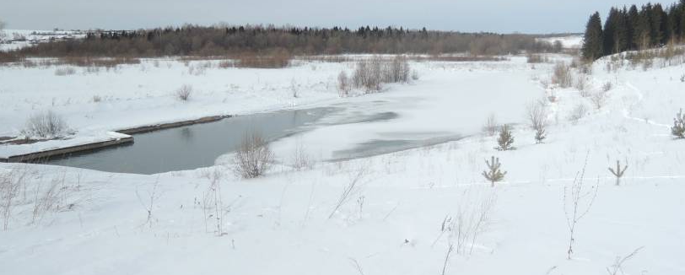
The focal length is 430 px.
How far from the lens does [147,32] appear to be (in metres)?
74.3

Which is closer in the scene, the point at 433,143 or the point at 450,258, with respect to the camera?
the point at 450,258

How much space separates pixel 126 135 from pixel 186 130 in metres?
2.36

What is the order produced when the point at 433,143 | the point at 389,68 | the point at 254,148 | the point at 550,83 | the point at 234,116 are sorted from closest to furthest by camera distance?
the point at 254,148, the point at 433,143, the point at 234,116, the point at 550,83, the point at 389,68

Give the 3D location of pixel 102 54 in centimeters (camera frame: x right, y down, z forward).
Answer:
(-3132, -1087, 5707)

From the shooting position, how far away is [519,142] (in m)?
11.1

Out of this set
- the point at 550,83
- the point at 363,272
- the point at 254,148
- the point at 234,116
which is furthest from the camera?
the point at 550,83

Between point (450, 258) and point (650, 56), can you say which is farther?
point (650, 56)

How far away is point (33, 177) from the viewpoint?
25.3 feet

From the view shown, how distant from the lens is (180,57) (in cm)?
5381

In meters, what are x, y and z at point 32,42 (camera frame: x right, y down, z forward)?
(-49.09, -15.06, 69.44)

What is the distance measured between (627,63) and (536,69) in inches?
713

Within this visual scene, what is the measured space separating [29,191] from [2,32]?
9398 centimetres

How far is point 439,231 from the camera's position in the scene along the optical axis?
4223 millimetres

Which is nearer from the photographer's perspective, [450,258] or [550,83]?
[450,258]

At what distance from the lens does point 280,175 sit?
9121mm

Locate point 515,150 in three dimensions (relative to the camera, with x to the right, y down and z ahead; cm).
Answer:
(400, 30, 991)

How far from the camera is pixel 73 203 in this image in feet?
18.3

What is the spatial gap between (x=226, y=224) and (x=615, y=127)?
9.88 metres

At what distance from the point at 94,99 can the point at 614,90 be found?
22.5 m

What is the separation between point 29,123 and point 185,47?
52.6 metres

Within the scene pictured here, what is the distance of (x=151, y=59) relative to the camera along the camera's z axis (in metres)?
50.0

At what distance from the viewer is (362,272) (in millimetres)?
3288
